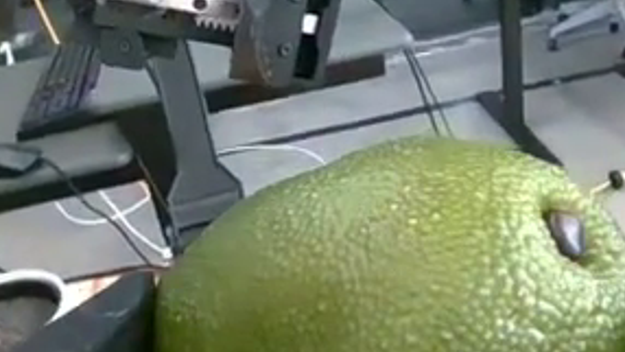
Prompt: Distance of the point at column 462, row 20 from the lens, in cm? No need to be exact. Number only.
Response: 394

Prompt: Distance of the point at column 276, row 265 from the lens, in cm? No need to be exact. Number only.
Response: 8

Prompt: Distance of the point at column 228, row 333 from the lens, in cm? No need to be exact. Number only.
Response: 8

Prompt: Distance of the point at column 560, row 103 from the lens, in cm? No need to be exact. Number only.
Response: 316

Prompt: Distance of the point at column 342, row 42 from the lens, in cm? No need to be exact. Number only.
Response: 108

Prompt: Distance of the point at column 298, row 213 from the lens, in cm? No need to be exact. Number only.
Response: 9

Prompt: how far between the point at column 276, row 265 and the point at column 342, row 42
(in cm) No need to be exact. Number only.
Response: 102

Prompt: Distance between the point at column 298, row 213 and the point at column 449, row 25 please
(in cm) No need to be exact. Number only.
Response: 401

